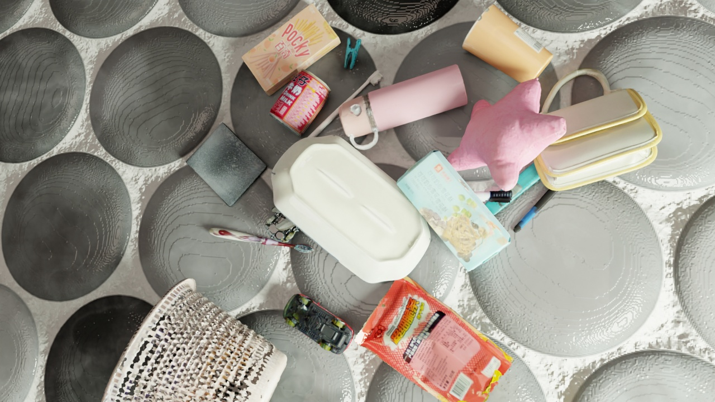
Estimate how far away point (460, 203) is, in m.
0.735
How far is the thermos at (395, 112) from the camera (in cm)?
81.2
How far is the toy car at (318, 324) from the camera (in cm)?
79.5
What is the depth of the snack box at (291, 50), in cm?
89.0
